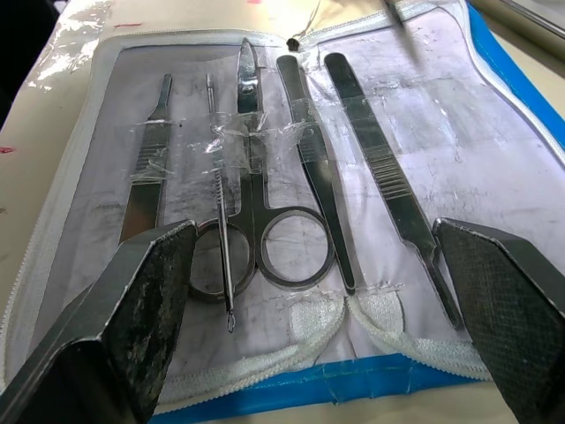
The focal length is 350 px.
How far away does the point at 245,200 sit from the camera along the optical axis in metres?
0.11

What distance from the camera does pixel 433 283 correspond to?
8.7cm

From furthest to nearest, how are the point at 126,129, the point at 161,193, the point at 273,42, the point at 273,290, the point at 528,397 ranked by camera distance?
1. the point at 273,42
2. the point at 126,129
3. the point at 161,193
4. the point at 273,290
5. the point at 528,397

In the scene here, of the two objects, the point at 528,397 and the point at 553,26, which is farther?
the point at 553,26

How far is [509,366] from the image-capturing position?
0.222 feet

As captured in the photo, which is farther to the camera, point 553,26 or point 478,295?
point 553,26

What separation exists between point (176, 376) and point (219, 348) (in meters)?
0.01

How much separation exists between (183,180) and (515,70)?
0.444 feet

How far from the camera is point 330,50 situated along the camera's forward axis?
0.507ft

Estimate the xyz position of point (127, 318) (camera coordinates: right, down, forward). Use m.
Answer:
(-0.027, 0.019, 0.061)

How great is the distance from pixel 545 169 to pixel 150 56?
0.16 meters

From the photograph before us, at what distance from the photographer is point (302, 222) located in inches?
3.98

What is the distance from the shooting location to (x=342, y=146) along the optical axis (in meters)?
0.12

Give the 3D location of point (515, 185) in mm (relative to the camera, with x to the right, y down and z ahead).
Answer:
(71, -7, 102)

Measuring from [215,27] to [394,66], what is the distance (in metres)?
0.10

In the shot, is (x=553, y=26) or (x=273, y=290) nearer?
(x=273, y=290)

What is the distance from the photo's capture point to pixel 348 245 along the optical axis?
95mm

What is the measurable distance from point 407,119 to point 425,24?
67 millimetres

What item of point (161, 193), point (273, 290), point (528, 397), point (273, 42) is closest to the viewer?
point (528, 397)

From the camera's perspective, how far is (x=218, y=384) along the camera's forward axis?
76mm

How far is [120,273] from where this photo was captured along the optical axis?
0.07m

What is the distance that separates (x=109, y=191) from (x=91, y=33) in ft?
0.45

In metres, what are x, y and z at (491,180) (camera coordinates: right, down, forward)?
(0.064, -0.009, 0.104)
